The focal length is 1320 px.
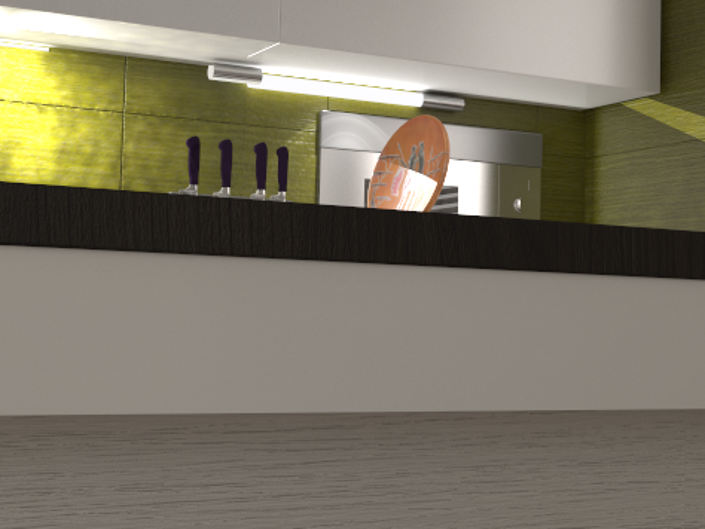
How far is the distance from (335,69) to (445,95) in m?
0.39

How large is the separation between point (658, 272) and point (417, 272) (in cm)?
30

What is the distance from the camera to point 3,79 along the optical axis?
2917mm

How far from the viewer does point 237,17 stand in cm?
281

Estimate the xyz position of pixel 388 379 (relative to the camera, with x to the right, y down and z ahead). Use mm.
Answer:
(35, 111, 1272)

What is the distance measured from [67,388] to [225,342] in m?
0.15

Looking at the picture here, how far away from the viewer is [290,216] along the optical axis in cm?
122

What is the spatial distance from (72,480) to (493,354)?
442mm

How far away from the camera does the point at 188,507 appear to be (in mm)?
1392

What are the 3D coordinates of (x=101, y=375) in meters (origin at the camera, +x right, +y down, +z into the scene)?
(-0.22, 0.10, 1.14)

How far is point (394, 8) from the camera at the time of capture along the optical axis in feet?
9.81

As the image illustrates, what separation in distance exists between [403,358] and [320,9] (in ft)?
5.77

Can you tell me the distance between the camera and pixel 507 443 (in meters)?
1.58

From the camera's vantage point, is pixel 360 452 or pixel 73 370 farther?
pixel 360 452

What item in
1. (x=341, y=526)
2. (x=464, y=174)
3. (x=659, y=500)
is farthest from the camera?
(x=464, y=174)

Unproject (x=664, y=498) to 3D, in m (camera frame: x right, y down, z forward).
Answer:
(0.40, 0.30, 1.68)

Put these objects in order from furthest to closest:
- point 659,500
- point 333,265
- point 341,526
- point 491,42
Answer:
point 491,42 > point 659,500 > point 341,526 > point 333,265

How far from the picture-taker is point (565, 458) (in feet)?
5.29

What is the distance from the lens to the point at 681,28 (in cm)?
329

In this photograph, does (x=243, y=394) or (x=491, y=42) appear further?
(x=491, y=42)

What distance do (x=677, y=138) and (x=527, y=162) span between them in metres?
0.42

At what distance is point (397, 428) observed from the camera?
151 centimetres

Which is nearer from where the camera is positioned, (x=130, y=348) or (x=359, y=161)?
(x=130, y=348)
